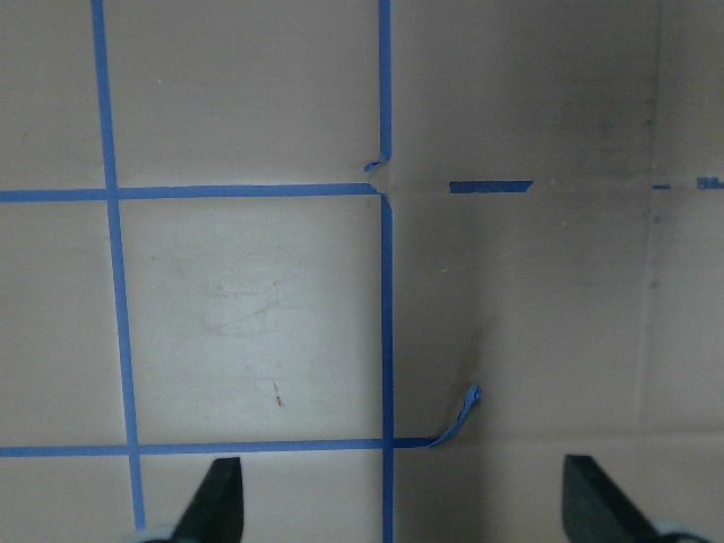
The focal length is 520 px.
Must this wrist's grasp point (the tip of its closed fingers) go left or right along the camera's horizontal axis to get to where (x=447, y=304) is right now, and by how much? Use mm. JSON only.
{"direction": "right", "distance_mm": 62}

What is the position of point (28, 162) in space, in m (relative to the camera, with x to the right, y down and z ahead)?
(-0.297, -0.095, 0.457)

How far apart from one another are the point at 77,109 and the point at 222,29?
14.3cm

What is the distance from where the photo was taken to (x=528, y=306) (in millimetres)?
485

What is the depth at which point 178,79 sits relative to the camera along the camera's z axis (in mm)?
450

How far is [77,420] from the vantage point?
493 millimetres

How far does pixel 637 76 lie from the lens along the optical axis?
457 millimetres

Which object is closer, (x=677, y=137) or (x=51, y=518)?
(x=677, y=137)

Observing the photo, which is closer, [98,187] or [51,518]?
[98,187]

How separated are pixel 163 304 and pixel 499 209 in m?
0.317

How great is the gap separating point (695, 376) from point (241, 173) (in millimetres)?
465

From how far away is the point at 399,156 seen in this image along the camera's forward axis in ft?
1.518

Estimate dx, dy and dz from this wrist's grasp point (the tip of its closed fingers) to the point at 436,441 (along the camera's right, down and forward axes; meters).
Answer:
(0.054, 0.105, 0.341)

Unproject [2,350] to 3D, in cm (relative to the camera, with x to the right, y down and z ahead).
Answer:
(-33.6, 7.3, 48.1)

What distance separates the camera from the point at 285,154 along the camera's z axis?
0.461m

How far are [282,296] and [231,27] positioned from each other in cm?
23.6

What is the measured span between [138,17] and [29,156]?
0.154m

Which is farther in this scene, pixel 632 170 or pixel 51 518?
pixel 51 518

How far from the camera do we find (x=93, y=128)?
45.4cm

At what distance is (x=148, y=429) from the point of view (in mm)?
495

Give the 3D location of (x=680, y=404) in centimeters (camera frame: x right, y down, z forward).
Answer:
(30.2, 12.9, 50.2)

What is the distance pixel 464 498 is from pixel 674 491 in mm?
209

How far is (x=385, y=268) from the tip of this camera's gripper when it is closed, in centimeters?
32.3

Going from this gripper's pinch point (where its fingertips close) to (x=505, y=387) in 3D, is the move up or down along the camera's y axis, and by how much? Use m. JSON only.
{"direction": "down", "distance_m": 0.052}

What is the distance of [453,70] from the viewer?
453 millimetres
